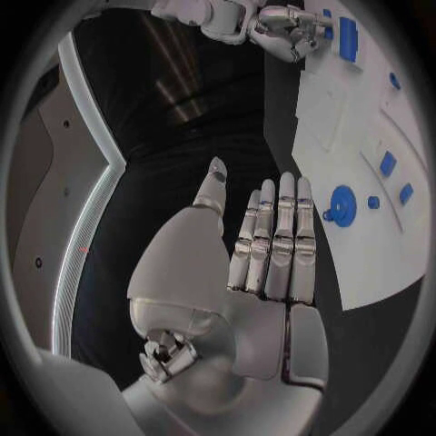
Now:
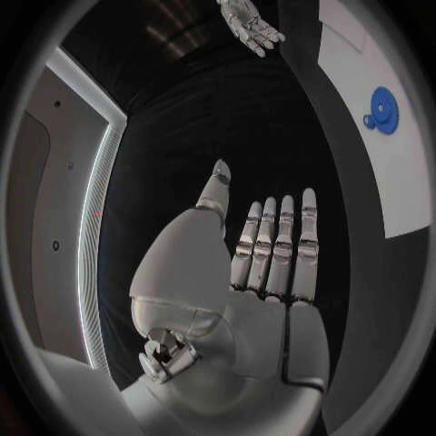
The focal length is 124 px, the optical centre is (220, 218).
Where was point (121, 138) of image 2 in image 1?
[117, 182]
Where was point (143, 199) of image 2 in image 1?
[130, 250]
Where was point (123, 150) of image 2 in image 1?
[117, 193]
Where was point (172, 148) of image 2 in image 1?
[163, 209]
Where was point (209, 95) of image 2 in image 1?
[201, 166]
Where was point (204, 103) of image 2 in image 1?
[197, 172]
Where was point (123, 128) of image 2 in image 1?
[121, 173]
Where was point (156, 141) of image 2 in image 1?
[150, 197]
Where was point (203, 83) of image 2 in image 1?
[197, 152]
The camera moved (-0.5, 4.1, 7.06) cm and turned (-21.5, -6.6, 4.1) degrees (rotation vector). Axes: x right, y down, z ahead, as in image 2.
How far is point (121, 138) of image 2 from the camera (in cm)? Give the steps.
In image 1: (117, 182)
Lens distortion: too large to triangulate
Estimated depth ≈ 126.0 cm
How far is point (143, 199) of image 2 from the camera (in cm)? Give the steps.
In image 1: (130, 250)
Lens distortion: too large to triangulate
Estimated depth ≈ 89.1 cm
